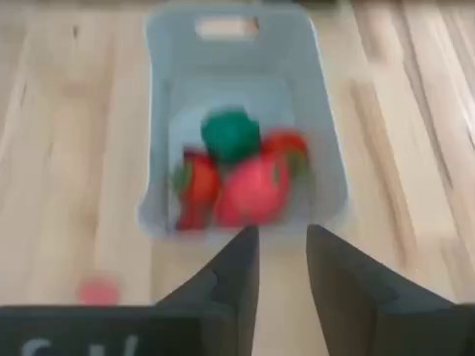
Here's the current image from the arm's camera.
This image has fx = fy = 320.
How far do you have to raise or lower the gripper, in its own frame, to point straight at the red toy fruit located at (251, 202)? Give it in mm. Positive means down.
43
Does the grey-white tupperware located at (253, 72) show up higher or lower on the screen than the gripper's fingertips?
Higher
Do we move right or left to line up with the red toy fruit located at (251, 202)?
left
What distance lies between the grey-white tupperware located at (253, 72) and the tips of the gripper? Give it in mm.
262
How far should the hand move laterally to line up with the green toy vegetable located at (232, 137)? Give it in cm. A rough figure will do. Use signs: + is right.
-3
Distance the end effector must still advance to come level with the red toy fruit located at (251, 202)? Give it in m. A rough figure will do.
0.12
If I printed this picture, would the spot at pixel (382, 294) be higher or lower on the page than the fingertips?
Lower
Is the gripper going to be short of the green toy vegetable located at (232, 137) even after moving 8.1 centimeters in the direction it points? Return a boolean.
True
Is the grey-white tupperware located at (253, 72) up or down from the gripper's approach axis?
up
